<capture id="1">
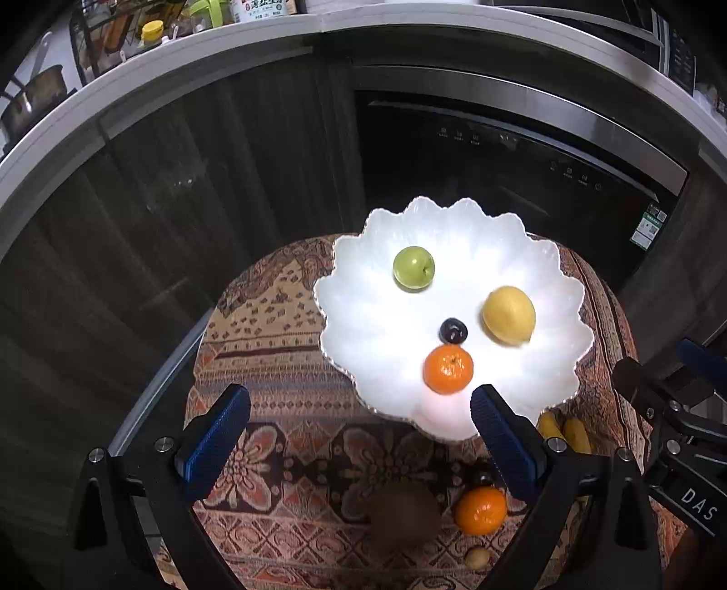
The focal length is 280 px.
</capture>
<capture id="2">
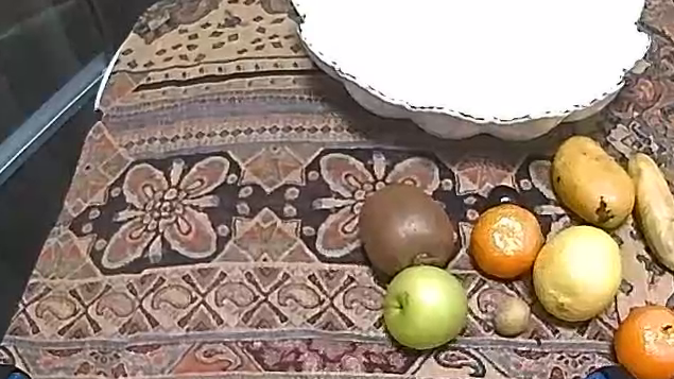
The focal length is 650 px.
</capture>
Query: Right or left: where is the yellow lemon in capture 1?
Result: right
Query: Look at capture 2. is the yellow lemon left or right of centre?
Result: right
